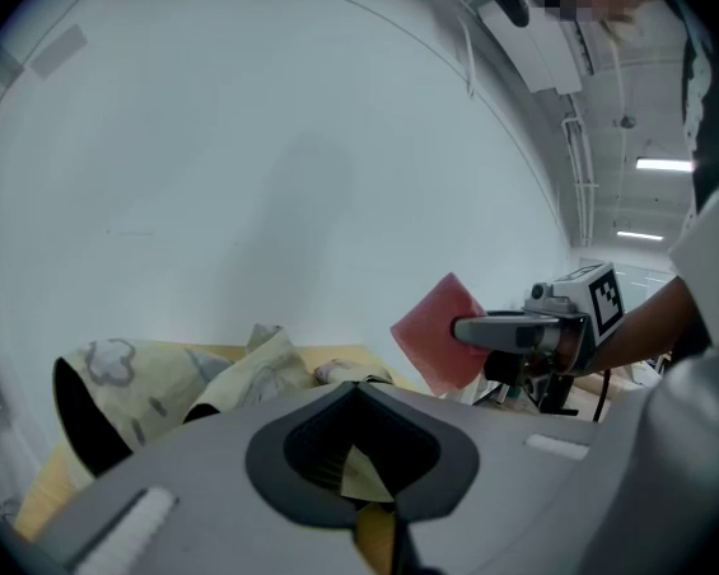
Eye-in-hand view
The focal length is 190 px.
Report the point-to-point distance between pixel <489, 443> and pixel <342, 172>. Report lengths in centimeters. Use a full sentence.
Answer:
The real-world distance between pixel <489, 443> and pixel <342, 172> is approximately 57 centimetres.
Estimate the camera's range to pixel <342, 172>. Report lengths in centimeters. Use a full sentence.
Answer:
Seen from the camera, pixel <342, 172> lies at a depth of 47 centimetres.
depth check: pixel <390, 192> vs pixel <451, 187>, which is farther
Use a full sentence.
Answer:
Between pixel <390, 192> and pixel <451, 187>, the more distant from the lens is pixel <451, 187>.
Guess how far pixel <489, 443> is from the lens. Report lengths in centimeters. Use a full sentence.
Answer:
The camera sees pixel <489, 443> at a depth of 4 centimetres.
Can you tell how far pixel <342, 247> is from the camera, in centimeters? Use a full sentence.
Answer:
In camera coordinates, pixel <342, 247> has a depth of 51 centimetres.
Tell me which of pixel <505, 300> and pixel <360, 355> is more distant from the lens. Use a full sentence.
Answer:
In this photo, of pixel <505, 300> and pixel <360, 355>, the more distant one is pixel <505, 300>.
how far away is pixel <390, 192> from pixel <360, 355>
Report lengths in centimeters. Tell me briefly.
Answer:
Straight-line distance, pixel <360, 355> to pixel <390, 192>: 49 centimetres.
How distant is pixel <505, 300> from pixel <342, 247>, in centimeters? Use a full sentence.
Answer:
The actual distance between pixel <342, 247> and pixel <505, 300> is close to 120 centimetres.
